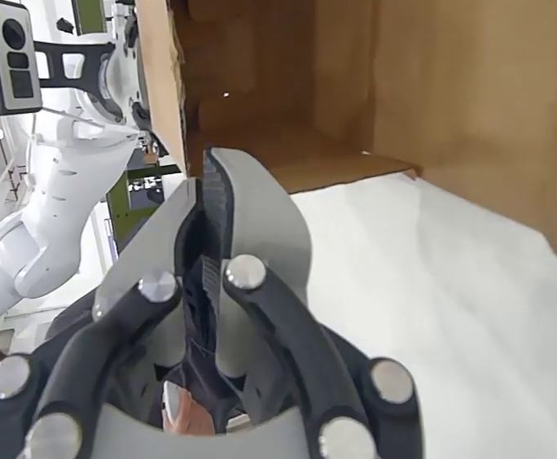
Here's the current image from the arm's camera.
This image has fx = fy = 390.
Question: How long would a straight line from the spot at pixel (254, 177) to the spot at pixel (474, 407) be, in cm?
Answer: 10.9 cm

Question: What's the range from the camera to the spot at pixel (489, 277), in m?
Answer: 0.122 m

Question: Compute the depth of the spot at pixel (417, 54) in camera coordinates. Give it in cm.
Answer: 12.3 cm

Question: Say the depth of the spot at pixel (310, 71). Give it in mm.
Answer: 178 mm

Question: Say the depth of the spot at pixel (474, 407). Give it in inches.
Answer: 5.6 in

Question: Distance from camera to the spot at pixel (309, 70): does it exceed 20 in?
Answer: no

